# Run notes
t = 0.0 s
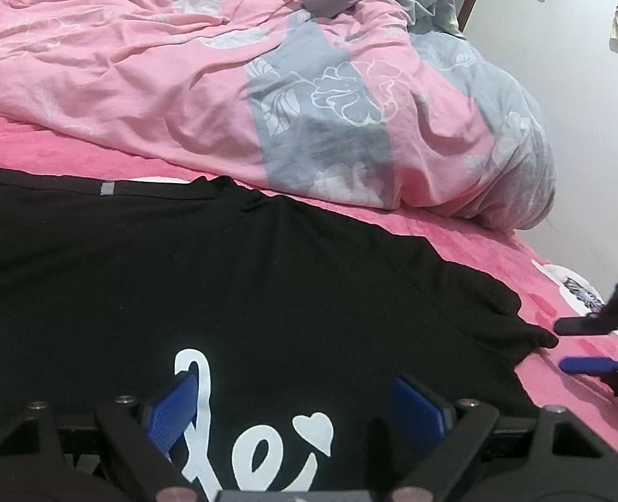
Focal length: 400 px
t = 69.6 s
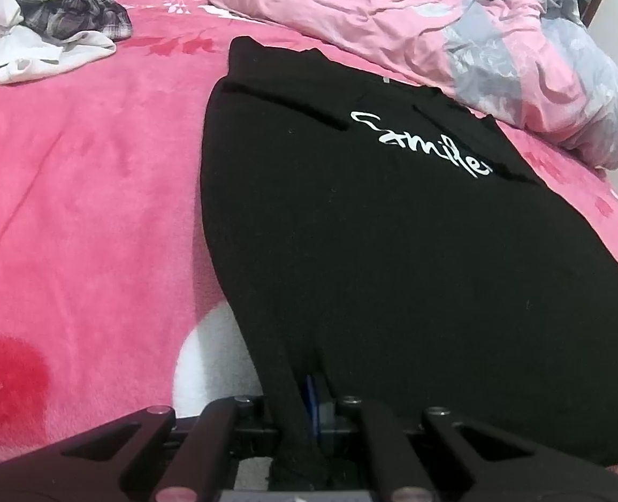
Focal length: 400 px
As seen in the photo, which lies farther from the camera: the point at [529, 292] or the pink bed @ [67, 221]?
the point at [529, 292]
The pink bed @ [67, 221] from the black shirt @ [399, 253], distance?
approx. 18.8 cm
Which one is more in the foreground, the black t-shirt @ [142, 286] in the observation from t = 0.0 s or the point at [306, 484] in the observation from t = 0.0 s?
the point at [306, 484] in the observation from t = 0.0 s
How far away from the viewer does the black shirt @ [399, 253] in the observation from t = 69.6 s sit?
approx. 23.8 cm
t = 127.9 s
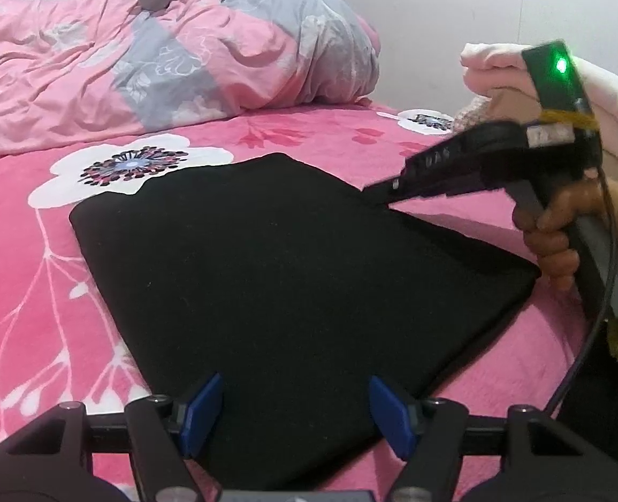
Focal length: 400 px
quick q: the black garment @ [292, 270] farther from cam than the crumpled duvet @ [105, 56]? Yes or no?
no
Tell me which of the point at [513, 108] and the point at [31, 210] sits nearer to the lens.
the point at [31, 210]
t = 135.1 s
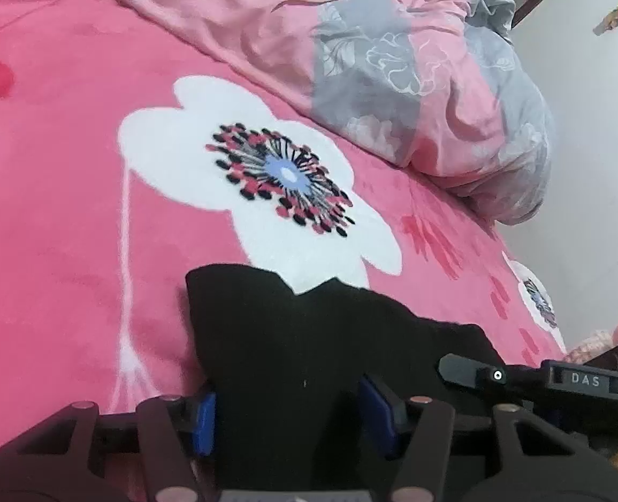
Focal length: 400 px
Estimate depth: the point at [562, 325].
approx. 123.4 cm
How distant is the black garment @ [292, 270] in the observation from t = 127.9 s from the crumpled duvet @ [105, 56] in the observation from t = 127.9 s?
approx. 70.8 cm
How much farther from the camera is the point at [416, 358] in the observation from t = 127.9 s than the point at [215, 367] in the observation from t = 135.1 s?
4.4 cm
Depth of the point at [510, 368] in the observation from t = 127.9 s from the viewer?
approx. 19.3 cm
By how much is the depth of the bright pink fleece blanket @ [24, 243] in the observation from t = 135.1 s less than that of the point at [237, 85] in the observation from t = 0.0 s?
24.9 cm
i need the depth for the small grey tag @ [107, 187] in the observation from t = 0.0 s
approx. 25.5 cm
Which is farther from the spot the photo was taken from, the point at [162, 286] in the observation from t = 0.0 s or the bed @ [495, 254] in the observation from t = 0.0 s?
the bed @ [495, 254] in the observation from t = 0.0 s
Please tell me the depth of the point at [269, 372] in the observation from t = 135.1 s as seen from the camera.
approx. 13.8 cm
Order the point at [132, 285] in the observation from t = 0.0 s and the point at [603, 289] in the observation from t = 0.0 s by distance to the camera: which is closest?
the point at [132, 285] in the observation from t = 0.0 s
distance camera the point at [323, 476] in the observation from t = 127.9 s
approx. 13.1 cm
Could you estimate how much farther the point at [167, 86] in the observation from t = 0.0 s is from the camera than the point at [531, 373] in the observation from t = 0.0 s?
approx. 7.9 cm
